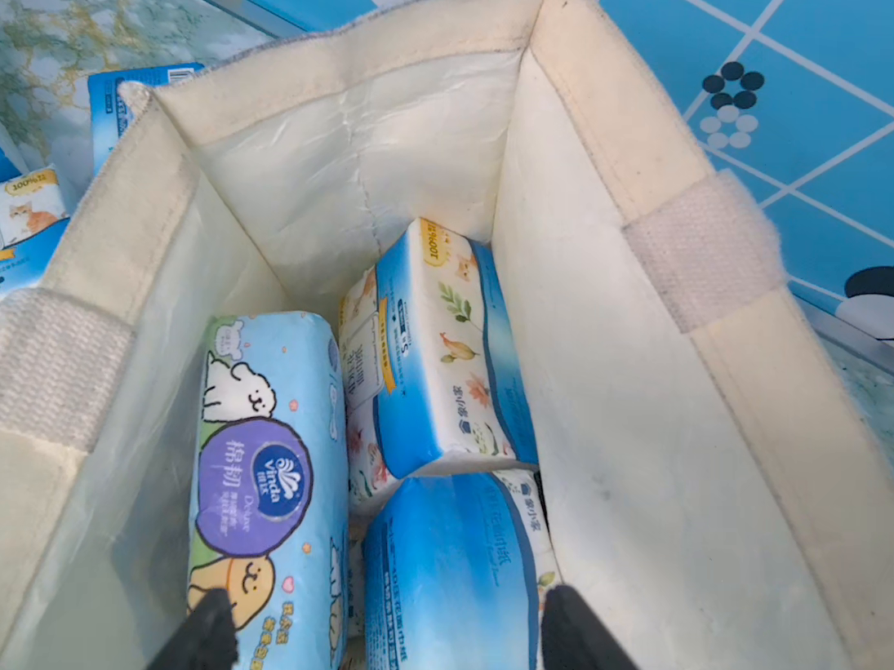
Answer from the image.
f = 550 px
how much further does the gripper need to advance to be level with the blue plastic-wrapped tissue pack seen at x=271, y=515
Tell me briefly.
Something like 6.7 cm.
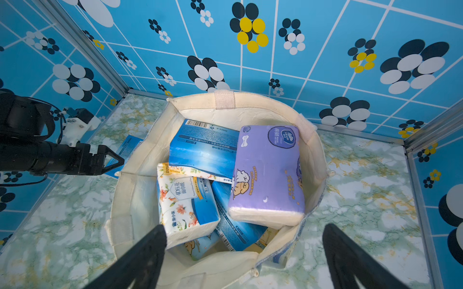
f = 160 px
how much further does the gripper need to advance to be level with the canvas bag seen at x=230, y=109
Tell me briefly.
Something like 24.6 cm.
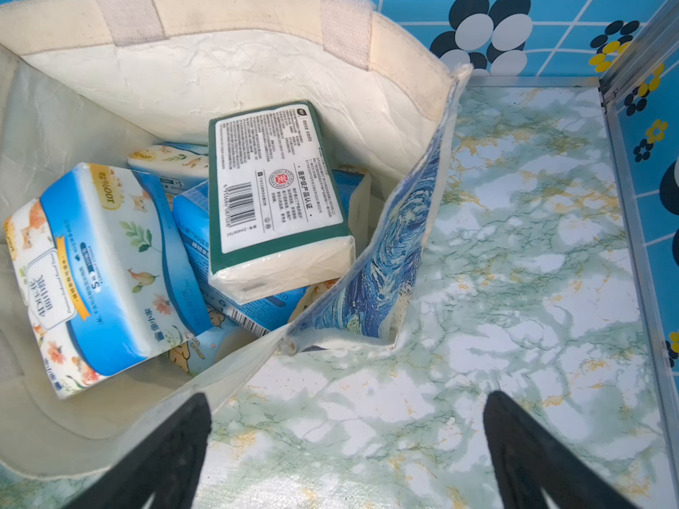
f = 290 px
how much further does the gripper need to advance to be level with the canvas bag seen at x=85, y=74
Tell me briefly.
Something like 19.7 cm.
